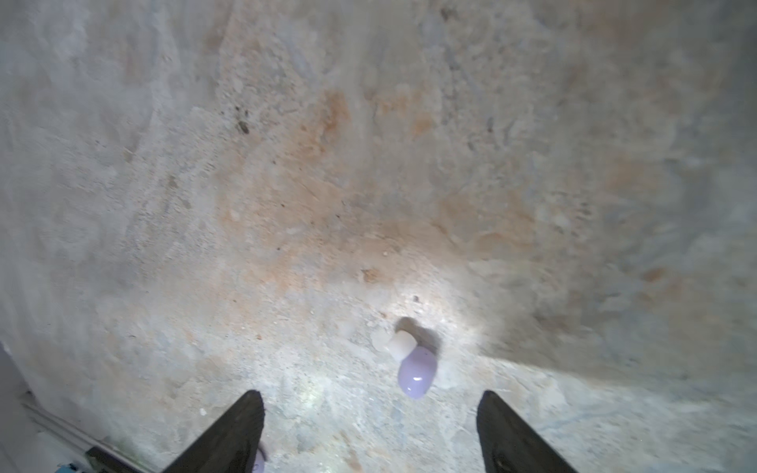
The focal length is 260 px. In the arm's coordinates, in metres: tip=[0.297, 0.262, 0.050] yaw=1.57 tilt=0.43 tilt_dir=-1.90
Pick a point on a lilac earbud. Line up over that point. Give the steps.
Lilac earbud: at (415, 372)
Where the gripper would land: (390, 348)
Offset right in the image ≈ 0.013 m
Offset up in the image ≈ -0.008 m
Image right, in the arm's axes = (cos(yaw), sin(yaw)) = (cos(1.57), sin(1.57)) = (0.001, 1.000)
Image up, in the arm's axes = (-sin(yaw), cos(yaw)) = (-1.000, 0.001)
Move = offset right * image right + offset up * image up = 0.013 * (0.001, 1.000) + (-0.008) * (-1.000, 0.001) = (0.008, 0.013) m
Target = tip + move = (0.297, 0.262) + (0.008, 0.013) = (0.305, 0.275) m
Length of the move = sqrt(0.008^2 + 0.013^2) = 0.015 m
Already lined up (within 0.02 m)? 0.015 < 0.02, so yes
